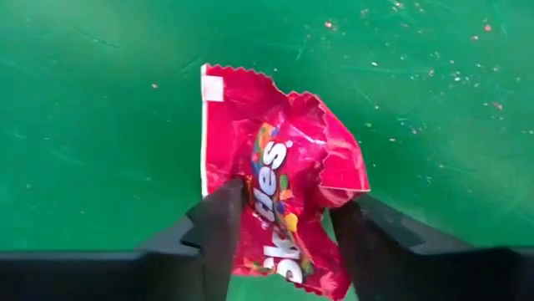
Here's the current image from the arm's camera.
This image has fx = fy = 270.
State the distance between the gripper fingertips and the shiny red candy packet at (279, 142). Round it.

3 cm.

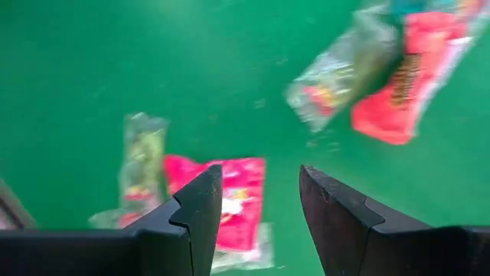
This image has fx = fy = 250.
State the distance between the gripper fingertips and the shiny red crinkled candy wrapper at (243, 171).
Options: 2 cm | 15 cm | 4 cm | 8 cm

8 cm

